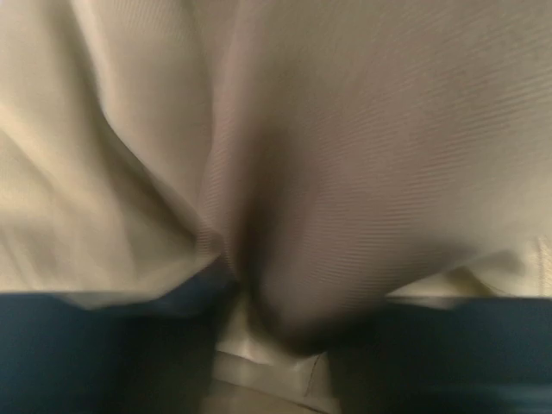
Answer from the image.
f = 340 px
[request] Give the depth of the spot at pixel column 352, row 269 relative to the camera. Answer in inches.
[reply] 3.4 inches
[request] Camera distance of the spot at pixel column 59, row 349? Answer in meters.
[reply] 0.036 meters
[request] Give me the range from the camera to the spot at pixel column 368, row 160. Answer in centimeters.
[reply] 8.1 centimeters
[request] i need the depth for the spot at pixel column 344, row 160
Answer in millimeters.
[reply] 84 millimeters
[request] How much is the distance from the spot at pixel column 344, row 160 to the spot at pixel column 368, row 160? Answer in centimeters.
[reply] 0.6 centimeters
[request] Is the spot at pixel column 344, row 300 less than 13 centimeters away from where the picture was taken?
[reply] Yes
